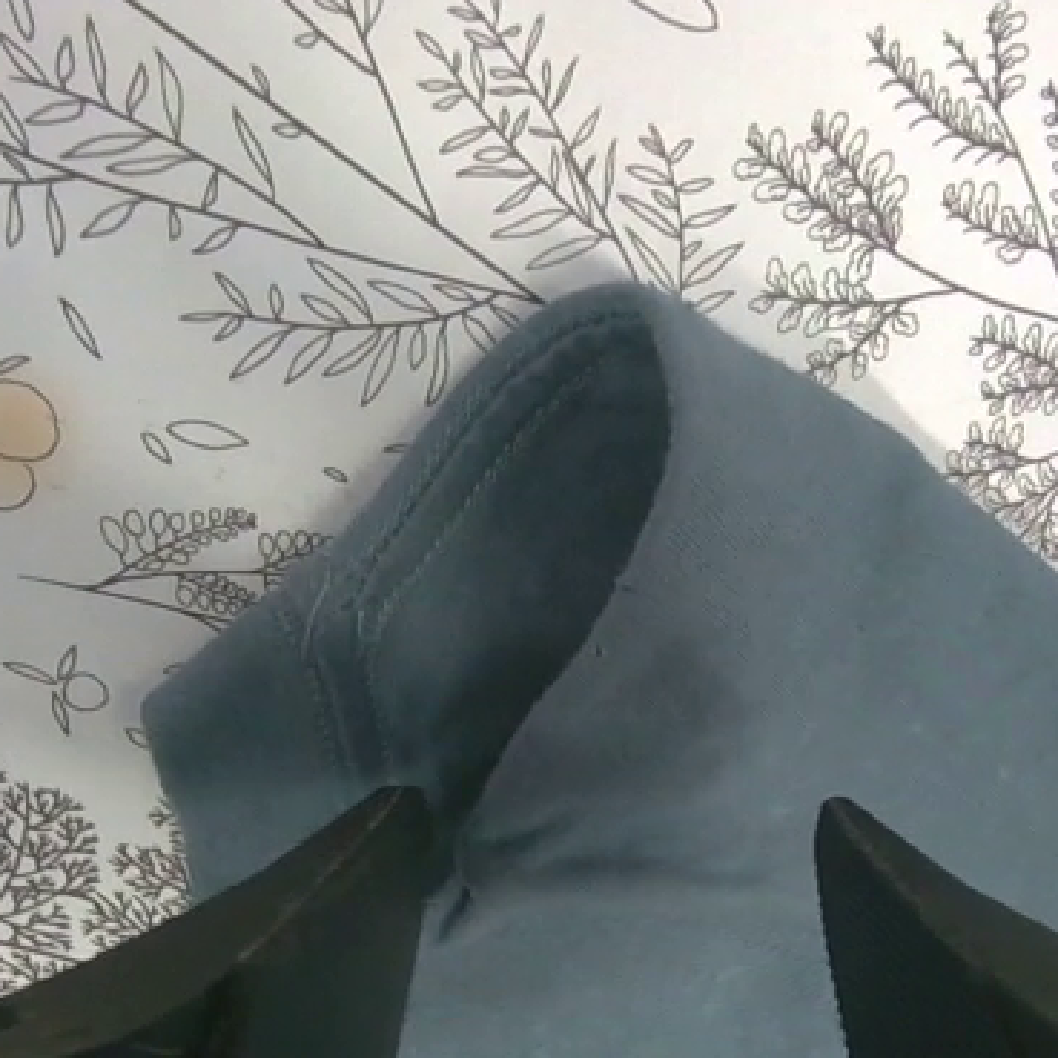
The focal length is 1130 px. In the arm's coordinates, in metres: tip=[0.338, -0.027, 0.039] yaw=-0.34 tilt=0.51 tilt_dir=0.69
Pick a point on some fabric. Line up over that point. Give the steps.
Fabric: pixel (655, 603)
Spot straight below the gripper: (593, 784)
Gap right in the image: about 0.007 m
Gap up in the image: about 0.028 m
Image right, in the arm's axes = (cos(yaw), sin(yaw)) = (cos(-0.34), sin(-0.34)) = (0.943, -0.333)
Image up, in the arm's axes = (-sin(yaw), cos(yaw)) = (0.333, 0.943)
Move = gap right * image right + gap up * image up = 0.007 * (0.943, -0.333) + 0.028 * (0.333, 0.943) = (0.016, 0.024) m
New position = tip + move = (0.338, -0.027) + (0.016, 0.024) = (0.354, -0.003) m
Length of the move = sqrt(0.016^2 + 0.024^2) = 0.029 m
Lined up already (within 0.02 m)? 0.029 >= 0.02, so no
